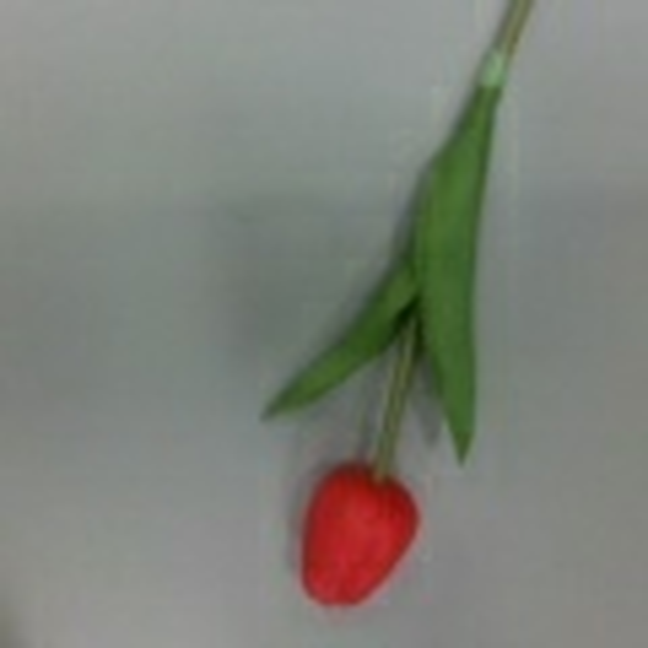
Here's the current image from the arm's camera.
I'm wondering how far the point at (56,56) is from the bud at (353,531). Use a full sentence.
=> The Euclidean distance from the bud at (353,531) to the point at (56,56) measures 16.3 centimeters.
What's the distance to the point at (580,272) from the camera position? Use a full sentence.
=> In this image, the depth of the point at (580,272) is roughly 25.8 centimeters.
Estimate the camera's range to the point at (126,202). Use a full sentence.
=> Relative to the camera, the point at (126,202) sits at a depth of 24.9 centimeters.
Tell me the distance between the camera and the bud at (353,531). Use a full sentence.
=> Measured from the camera, the bud at (353,531) is 24.9 centimeters away.
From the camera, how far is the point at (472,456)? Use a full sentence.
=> From where the picture was taken, the point at (472,456) is about 27.5 centimeters away.
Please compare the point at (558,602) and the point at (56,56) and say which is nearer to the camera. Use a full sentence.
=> Of the point at (558,602) and the point at (56,56), nearest the camera position is the point at (56,56).
